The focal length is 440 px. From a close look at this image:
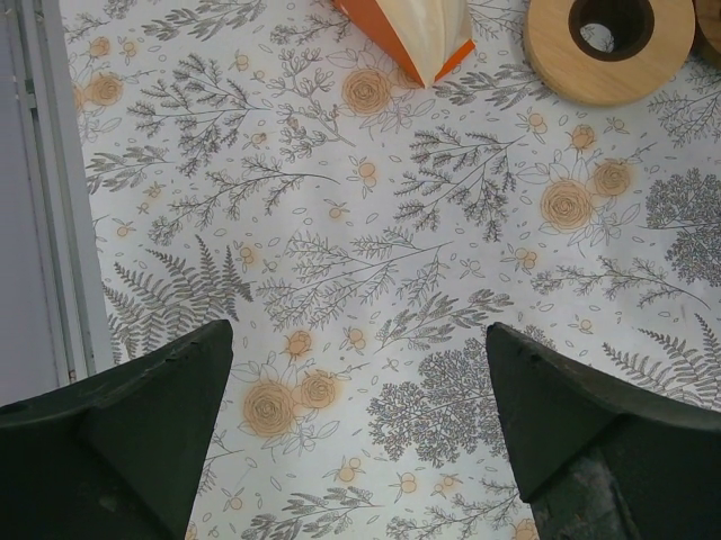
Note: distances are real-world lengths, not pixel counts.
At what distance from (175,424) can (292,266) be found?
0.249 m

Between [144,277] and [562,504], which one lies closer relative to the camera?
[562,504]

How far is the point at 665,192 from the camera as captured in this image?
1.098 ft

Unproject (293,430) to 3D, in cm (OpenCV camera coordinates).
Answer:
(-5.3, 12.1, 34.0)

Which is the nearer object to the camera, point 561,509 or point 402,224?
point 561,509

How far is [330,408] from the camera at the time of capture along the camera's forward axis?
0.339 metres

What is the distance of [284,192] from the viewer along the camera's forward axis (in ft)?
1.160

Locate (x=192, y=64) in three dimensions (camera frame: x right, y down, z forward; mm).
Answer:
(-143, -177, 367)

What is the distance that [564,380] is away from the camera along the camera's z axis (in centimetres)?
9.2

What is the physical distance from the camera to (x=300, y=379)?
342mm

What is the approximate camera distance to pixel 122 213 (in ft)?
1.185

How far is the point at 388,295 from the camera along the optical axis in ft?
1.124

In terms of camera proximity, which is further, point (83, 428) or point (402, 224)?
point (402, 224)

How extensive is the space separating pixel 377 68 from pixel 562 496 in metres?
0.342

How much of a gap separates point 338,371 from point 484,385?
0.112m

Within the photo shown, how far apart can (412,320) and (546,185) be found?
0.148 meters

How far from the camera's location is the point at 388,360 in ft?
1.112
